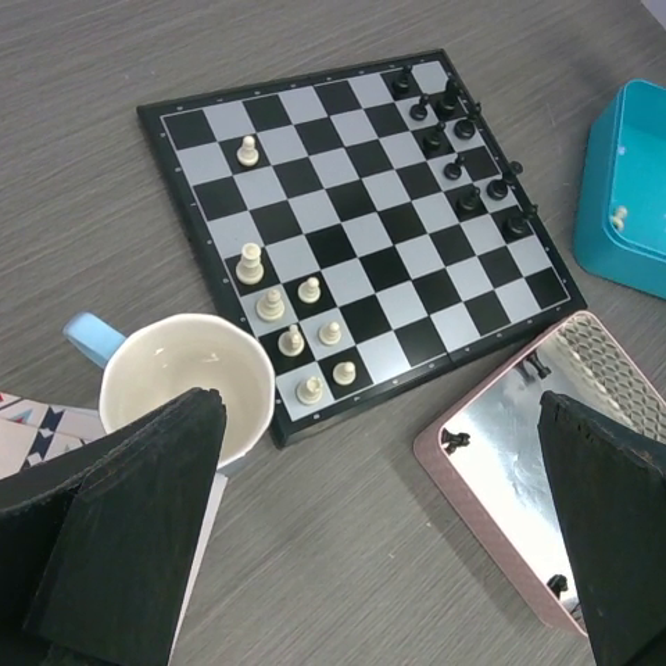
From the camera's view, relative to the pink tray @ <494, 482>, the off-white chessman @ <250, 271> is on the left.
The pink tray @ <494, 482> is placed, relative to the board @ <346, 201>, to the right in this shot.
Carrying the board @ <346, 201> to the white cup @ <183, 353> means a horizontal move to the left in the frame.
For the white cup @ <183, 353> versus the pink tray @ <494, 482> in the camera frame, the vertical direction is up.
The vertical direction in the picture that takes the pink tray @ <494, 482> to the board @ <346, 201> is up.
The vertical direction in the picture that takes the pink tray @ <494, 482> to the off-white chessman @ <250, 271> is up.
